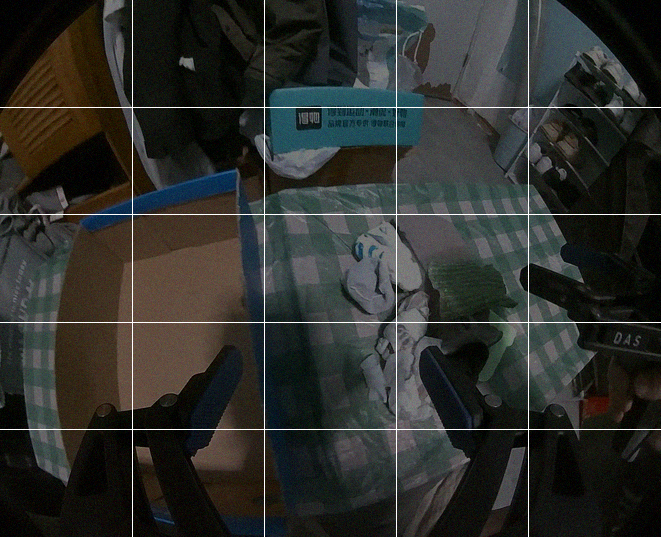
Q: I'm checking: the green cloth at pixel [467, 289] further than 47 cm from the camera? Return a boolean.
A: false
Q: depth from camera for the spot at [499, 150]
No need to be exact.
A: roughly 104 cm
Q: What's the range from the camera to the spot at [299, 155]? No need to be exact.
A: roughly 47 cm
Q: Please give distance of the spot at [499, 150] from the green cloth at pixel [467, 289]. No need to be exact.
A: roughly 133 cm
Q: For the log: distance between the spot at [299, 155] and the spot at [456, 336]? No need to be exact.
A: roughly 43 cm
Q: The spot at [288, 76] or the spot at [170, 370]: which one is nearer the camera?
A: the spot at [170, 370]
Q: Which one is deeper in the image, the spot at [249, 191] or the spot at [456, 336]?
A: the spot at [249, 191]
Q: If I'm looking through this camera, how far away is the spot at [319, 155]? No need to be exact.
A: roughly 47 cm
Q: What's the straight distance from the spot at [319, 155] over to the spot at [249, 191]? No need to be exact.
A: roughly 27 cm
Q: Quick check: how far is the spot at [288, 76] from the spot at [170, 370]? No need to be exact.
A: roughly 50 cm
